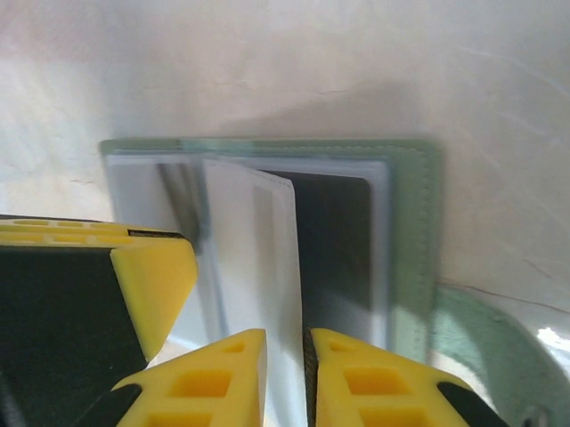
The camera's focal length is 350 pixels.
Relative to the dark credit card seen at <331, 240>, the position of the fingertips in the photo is lower.
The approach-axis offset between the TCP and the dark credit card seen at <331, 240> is 3 centimetres.
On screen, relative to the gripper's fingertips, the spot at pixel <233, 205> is higher.
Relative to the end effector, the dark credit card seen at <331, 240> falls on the right.
